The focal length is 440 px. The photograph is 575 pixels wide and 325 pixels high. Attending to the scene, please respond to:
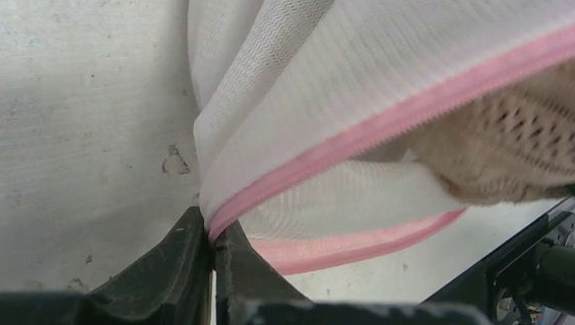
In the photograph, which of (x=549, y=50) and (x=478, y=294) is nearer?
(x=549, y=50)

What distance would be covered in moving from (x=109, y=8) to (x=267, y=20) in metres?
0.066

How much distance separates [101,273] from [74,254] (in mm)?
13

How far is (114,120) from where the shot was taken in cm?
15.1

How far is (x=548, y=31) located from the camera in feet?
0.313

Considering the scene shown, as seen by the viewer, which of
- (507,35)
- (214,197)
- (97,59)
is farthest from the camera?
(97,59)

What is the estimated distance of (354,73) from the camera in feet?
0.331

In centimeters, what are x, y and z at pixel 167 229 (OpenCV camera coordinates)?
(-4.9, 2.7, 17.3)

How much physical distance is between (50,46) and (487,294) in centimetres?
40.1

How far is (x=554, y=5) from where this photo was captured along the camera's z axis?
97 millimetres

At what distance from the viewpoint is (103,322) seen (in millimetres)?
38

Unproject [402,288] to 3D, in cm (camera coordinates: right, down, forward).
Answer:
(7.7, 8.6, 31.0)

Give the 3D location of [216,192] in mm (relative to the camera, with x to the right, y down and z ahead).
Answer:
(-19, 8, 118)

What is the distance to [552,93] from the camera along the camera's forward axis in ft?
0.424

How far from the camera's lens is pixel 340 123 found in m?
0.099

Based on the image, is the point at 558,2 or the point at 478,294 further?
the point at 478,294

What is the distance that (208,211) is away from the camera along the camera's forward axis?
0.395 ft

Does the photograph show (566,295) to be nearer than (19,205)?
No

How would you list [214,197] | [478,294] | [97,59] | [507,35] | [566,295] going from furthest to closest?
1. [566,295]
2. [478,294]
3. [97,59]
4. [214,197]
5. [507,35]

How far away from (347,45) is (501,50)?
0.031m

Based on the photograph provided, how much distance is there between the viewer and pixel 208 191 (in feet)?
0.402

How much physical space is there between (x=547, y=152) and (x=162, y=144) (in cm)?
12.5

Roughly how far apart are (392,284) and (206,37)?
0.731ft
